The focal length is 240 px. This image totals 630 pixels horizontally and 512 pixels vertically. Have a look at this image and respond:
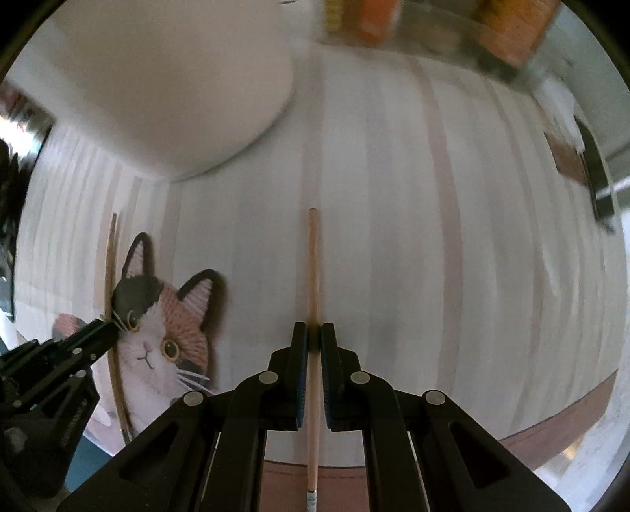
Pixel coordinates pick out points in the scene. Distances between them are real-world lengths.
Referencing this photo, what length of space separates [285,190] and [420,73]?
0.153 meters

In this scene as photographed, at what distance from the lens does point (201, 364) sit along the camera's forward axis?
13.2 cm

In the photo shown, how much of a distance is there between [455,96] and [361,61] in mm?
80

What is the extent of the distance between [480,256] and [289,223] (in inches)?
4.65

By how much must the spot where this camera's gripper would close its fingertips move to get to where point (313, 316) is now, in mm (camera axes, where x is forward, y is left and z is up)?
(-2, 1, 11)

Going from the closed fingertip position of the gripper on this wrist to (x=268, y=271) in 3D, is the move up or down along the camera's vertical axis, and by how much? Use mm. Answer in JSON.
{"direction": "up", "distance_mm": 34}

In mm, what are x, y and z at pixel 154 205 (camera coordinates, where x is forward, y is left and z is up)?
(143, 114, 45)

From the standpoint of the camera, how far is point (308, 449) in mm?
122

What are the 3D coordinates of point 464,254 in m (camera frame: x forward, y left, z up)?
(0.126, -0.090, 0.008)

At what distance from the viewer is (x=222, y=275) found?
0.135 m

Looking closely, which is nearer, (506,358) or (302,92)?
(506,358)

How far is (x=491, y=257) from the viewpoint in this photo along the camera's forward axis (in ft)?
0.407

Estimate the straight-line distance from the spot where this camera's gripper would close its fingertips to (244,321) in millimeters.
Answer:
41

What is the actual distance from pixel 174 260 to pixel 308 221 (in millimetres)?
89

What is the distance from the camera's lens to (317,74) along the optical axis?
0.141m

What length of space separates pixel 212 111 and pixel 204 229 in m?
0.071

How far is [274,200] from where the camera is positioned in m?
0.136

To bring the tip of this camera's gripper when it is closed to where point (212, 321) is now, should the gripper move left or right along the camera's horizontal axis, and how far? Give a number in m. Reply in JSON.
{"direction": "left", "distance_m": 0.061}

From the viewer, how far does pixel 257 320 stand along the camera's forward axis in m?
0.132

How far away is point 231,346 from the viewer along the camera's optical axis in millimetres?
132

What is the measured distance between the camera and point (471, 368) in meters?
0.120

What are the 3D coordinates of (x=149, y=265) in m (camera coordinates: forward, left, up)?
(0.139, 0.112, 0.002)

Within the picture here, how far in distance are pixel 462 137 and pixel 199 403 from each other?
0.207 meters
